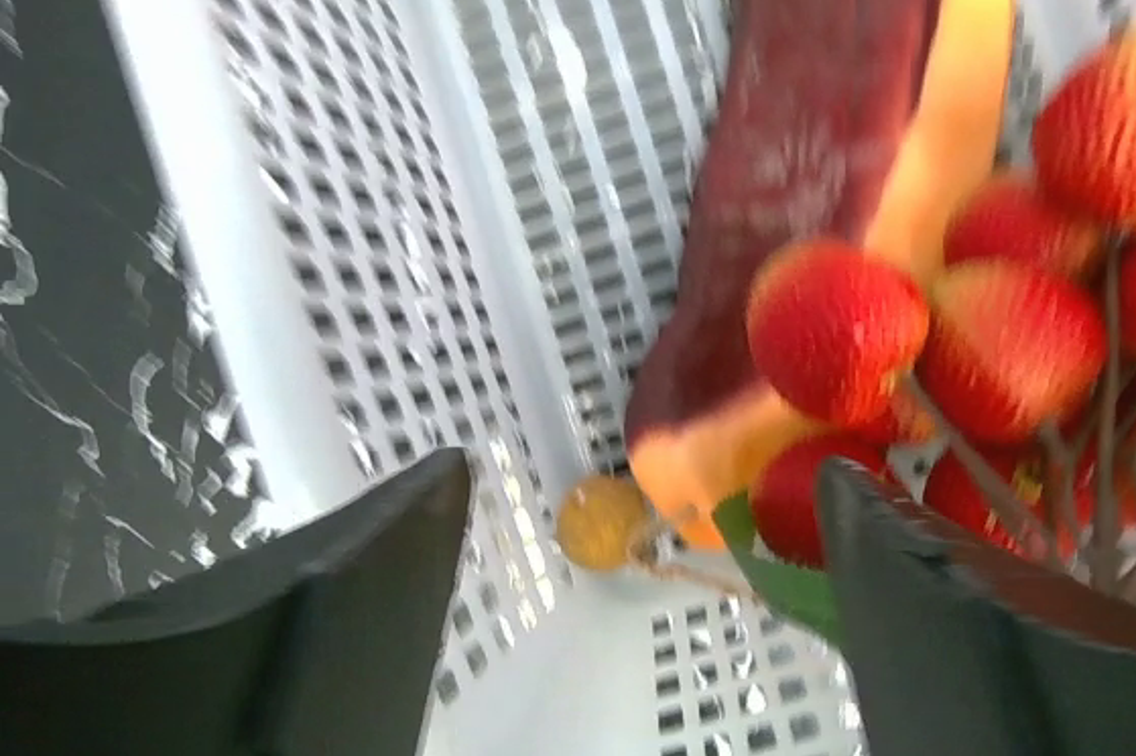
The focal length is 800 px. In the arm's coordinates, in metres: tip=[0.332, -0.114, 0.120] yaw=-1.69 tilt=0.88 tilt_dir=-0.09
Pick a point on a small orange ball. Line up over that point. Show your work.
Small orange ball: at (602, 521)
Spot straight below the gripper: (654, 446)
Gap right in the picture ≈ -0.015 m
Gap up in the picture ≈ -0.022 m
Picture right, in the arm's axes = (cos(yaw), sin(yaw)) = (cos(-1.69), sin(-1.69)) = (-0.119, -0.993)
Picture up, in the arm's axes = (-sin(yaw), cos(yaw)) = (0.993, -0.119)
Move = gap right · picture right + gap up · picture up = -0.015 · (-0.119, -0.993) + (-0.022) · (0.993, -0.119) = (-0.020, 0.018) m
Target = tip + move = (0.332, -0.114) + (-0.020, 0.018) = (0.312, -0.096) m
Distance to move = √((-0.020)² + 0.018²) = 0.027 m
Lined up before moving (within 0.02 m)? 0.027 ≥ 0.02, so no
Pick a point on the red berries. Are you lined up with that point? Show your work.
Red berries: at (1017, 350)
Spot straight below the gripper: (654, 446)
Gap right in the picture ≈ 0.072 m
Gap up in the picture ≈ 0.026 m
Picture right, in the arm's axes = (cos(yaw), sin(yaw)) = (cos(-1.69), sin(-1.69)) = (-0.119, -0.993)
Picture up, in the arm's axes = (-sin(yaw), cos(yaw)) = (0.993, -0.119)
Move = gap right · picture right + gap up · picture up = 0.072 · (-0.119, -0.993) + 0.026 · (0.993, -0.119) = (0.017, -0.075) m
Target = tip + move = (0.332, -0.114) + (0.017, -0.075) = (0.349, -0.189) m
Distance to move = √(0.017² + (-0.075)²) = 0.077 m
Lined up (within 0.02 m)? 0.077 ≥ 0.02, so no
